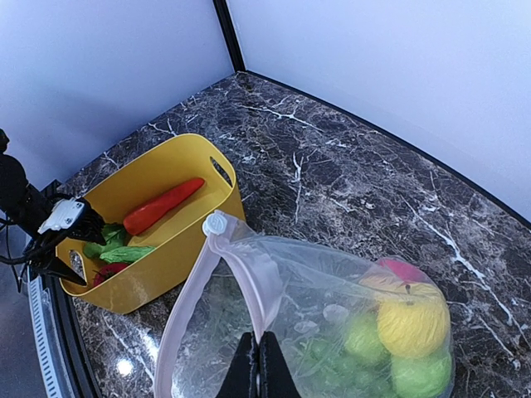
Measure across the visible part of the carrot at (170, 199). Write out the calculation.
Physical size ≈ 17.6 cm
Edges: (126, 229), (202, 178)
Size in pixels = sqrt((202 - 126)^2 + (229 - 178)^2) = 92 px
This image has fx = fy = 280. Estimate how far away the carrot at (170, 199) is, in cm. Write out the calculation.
Distance from the camera = focal length * physical size / size in pixels = 280 * 17.6 / 92 = 53.6 cm
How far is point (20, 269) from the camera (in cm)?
52.9
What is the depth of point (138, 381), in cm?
33.4
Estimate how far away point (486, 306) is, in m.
0.29
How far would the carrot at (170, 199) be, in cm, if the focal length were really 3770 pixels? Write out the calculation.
Distance from the camera = focal length * physical size / size in pixels = 3770 * 17.6 / 92 = 721.2 cm
